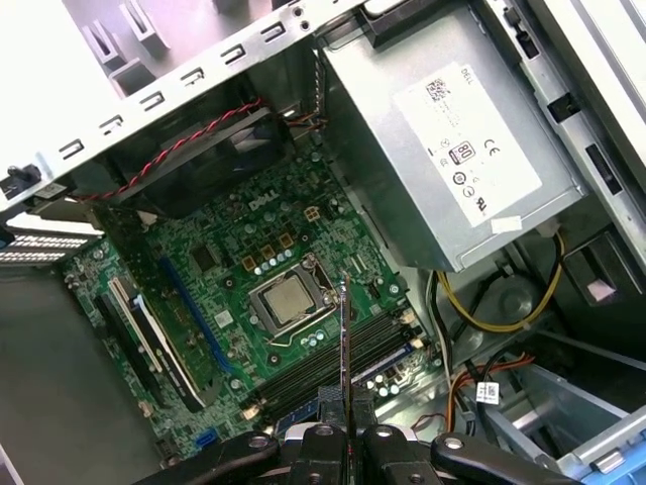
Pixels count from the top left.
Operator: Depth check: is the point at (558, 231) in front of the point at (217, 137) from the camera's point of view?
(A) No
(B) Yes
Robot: (A)
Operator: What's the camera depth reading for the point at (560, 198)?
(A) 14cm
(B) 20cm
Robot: (B)
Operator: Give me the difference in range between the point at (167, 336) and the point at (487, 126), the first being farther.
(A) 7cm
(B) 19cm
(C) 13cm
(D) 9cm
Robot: (A)
